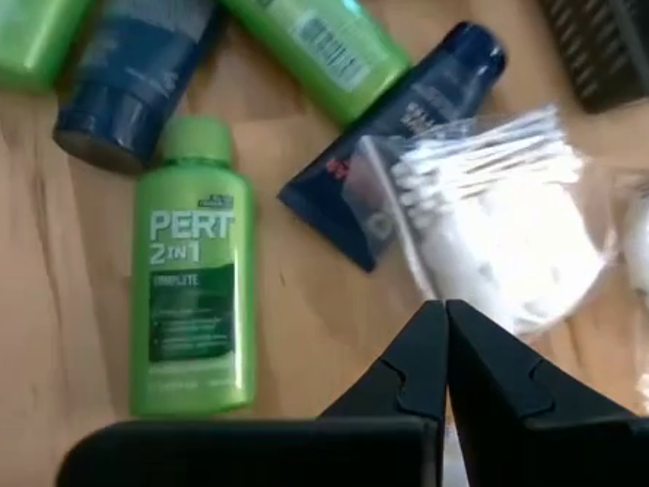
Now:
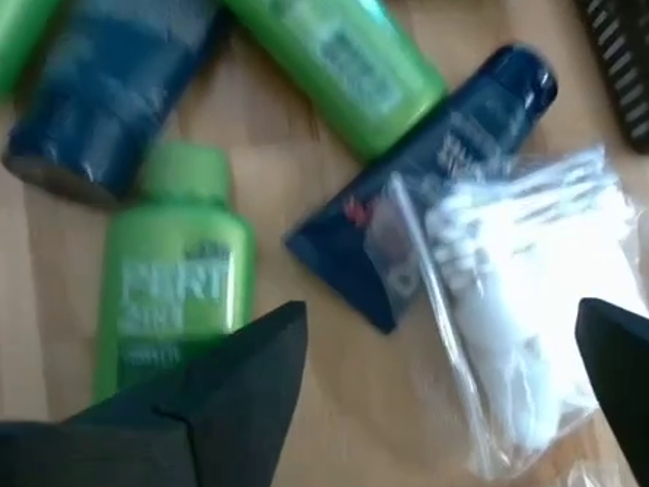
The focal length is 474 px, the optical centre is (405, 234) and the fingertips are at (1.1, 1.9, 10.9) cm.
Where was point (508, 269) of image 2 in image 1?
[465, 209]
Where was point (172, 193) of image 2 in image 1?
[186, 156]
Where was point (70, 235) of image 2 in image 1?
[107, 196]
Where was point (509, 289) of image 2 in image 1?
[466, 225]
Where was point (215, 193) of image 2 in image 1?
[220, 156]
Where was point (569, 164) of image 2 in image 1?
[520, 122]
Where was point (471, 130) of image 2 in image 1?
[431, 96]
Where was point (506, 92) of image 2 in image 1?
[460, 63]
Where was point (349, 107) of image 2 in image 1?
[327, 81]
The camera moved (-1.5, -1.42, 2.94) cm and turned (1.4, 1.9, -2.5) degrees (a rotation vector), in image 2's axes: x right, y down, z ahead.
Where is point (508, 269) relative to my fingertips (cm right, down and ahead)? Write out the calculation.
Same point in image 1: (465, 209)
Lens distortion: small
Without the rotation = (465, 209) rotated by (-1.4, -1.9, 2.5) degrees = (450, 223)
Parallax in x = 450 - 508 = -58 px
Pixels from centre = 450 - 405 = 45 px
Depth = (focal length * move right - pixels from centre * move ahead) / parallax = (474 * (-1.5) - 45 * 2.94) / (-58) = (-711 - 132.3) / (-58) = -843.3 / (-58) = 14.5 cm
Right of the camera = (x - centre x) * depth / focal length = (508 - 405) * 14.5 / 474 = 3.2 cm
Down from the camera = (y - centre y) * depth / focal length = (269 - 234) * 14.5 / 474 = 1.1 cm
From the fingertips = (right, down, depth) - fingertips = (3.2, 1.1, 14.5) - (1.1, 1.9, 10.9) = (2.1, -0.8, 3.6) cm
Would closing now pinch that exact spot? no
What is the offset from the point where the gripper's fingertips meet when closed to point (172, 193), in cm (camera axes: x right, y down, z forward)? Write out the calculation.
Same point in image 1: (186, 156)
Lens distortion: small
Without the rotation = (186, 156) rotated by (-1.4, -1.9, 2.5) degrees = (171, 157)
Parallax in y = 157 - 193 = -36 px
Pixels from centre = 157 - 234 = -77 px
Depth = (focal length * move down - pixels from centre * move ahead) / parallax = (474 * (-1.42) - (-77) * 2.94) / (-36) = (-673.08 - (-226.38)) / (-36) = -446.7 / (-36) = 12.4 cm
Right of the camera = (x - centre x) * depth / focal length = (172 - 405) * 12.4 / 474 = -6.1 cm
Down from the camera = (y - centre y) * depth / focal length = (193 - 234) * 12.4 / 474 = -1.1 cm
From the fingertips = (right, down, depth) - fingertips = (-6.1, -1.1, 12.4) - (1.1, 1.9, 10.9) = (-7.2, -3.0, 1.5) cm
Would closing now pinch that exact spot? no
